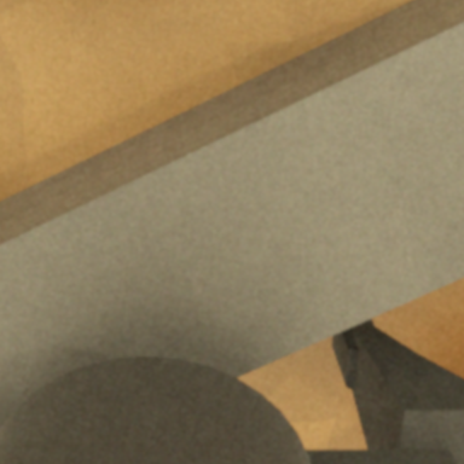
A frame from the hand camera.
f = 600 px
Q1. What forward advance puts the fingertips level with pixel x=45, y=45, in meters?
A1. Close to 0.006 m.

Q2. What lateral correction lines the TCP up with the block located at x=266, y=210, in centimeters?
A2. That's 2.3 cm to the right.

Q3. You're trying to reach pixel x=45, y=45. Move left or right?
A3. Left for pixel x=45, y=45.

